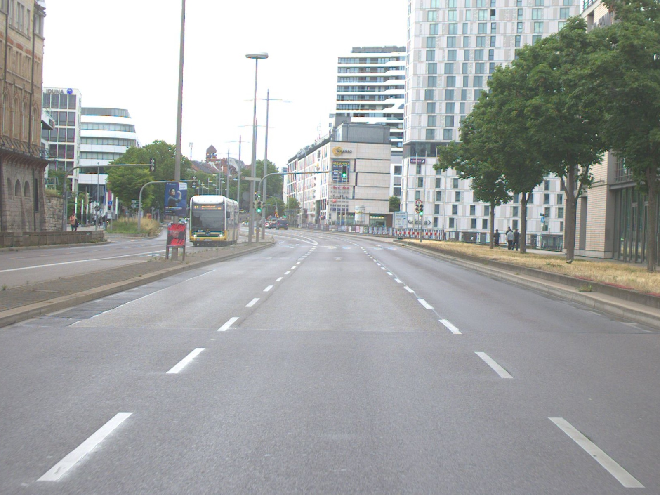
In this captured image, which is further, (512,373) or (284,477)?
(512,373)

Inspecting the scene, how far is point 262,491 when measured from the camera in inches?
320

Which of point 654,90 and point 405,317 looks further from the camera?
point 654,90

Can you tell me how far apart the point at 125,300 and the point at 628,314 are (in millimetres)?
9514

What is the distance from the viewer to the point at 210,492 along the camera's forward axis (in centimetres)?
811

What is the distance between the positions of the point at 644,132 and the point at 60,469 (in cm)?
3578

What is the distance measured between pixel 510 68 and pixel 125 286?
31.6 meters

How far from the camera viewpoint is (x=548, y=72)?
182ft

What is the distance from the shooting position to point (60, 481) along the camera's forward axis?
27.3 ft

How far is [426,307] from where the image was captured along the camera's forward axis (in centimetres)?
2667

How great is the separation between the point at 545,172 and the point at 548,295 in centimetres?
4157

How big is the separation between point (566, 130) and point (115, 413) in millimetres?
46272

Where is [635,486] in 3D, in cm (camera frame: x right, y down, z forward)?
(182, 142, 840)

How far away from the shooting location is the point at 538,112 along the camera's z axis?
189 ft

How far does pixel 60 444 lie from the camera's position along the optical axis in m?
9.66

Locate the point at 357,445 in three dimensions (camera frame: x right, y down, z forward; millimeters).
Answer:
(190, 1369, 9838)

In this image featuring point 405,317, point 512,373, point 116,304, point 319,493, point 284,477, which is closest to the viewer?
point 319,493

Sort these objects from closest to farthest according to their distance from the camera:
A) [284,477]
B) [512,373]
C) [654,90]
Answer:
[284,477], [512,373], [654,90]

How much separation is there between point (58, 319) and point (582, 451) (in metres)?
13.6

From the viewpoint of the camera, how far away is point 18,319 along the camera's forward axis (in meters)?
20.9

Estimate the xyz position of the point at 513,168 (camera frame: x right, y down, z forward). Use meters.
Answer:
(9.85, -4.22, 75.85)

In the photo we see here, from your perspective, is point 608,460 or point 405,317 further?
point 405,317

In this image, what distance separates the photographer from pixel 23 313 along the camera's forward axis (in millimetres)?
21321
